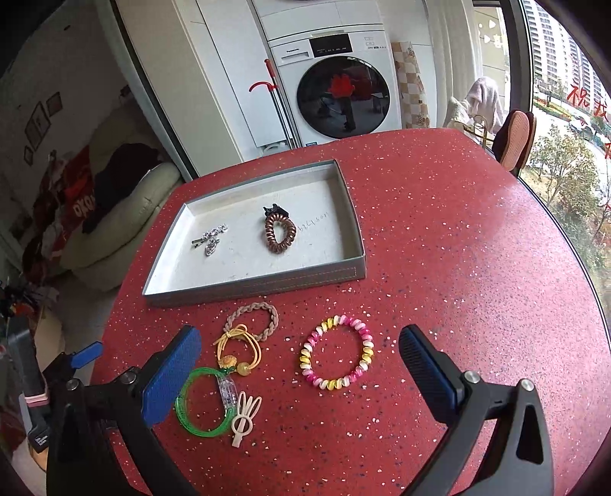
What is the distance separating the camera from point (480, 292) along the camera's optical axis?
188 millimetres

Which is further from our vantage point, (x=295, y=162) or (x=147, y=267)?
(x=295, y=162)

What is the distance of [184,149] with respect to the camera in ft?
3.172

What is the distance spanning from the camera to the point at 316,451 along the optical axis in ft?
0.479

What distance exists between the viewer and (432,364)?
7.2cm

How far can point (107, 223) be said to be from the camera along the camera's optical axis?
2.861ft

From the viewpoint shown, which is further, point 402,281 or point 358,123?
point 358,123

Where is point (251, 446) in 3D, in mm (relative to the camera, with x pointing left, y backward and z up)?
(42, -159, -166)

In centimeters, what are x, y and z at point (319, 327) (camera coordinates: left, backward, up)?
(-1.9, -21.3, -6.3)

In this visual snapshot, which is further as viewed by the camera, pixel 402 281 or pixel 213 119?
pixel 213 119

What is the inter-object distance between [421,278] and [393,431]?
0.500 feet

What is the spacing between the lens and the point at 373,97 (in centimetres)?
98.0

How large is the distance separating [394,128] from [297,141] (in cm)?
56.8

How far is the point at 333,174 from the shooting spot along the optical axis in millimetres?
365

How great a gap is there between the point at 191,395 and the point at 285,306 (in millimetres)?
146

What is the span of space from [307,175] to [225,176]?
241 millimetres

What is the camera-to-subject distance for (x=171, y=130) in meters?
0.887

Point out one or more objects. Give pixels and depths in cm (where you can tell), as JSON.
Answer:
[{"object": "pink-and-yellow coiled bracelet", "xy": [337, 352]}, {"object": "grey rectangular tray", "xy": [252, 286], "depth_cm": 24.7}, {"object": "silver star hair clip", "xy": [209, 234], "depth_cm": 35.1}, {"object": "brown spiral hair tie", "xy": [280, 234]}]
